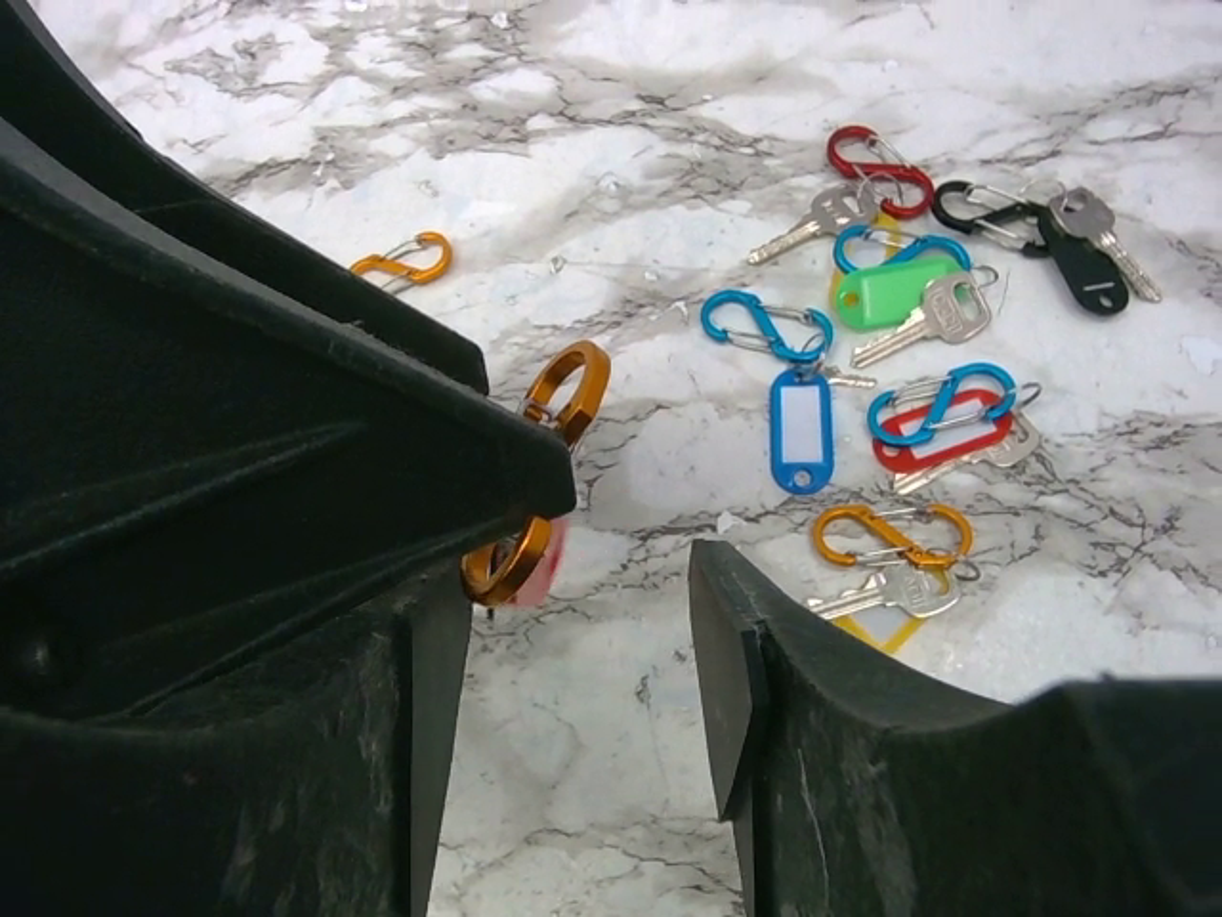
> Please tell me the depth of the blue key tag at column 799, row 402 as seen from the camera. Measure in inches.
11.0 in.
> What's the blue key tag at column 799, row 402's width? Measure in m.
Somewhere near 0.021 m.
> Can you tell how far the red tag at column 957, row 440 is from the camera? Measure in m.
Roughly 0.263 m.
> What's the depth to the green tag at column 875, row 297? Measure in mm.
Roughly 280 mm.
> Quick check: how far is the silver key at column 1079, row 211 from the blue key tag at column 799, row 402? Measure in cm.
About 13.0 cm apart.
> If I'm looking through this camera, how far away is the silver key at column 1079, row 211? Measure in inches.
Somewhere near 11.0 in.
